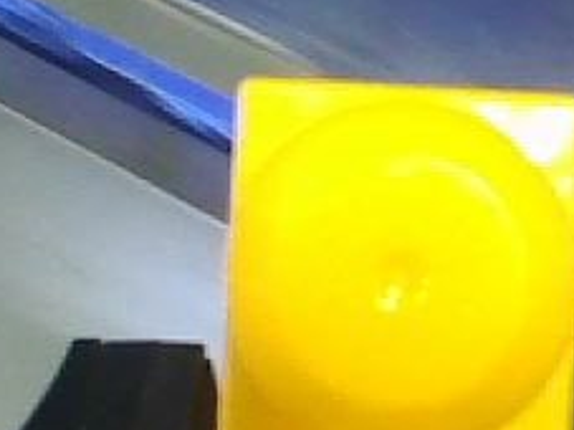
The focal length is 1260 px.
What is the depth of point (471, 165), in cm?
9.2
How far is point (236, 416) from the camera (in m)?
0.102
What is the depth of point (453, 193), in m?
0.091
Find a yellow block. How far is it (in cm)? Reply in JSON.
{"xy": [403, 274], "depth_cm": 9.1}
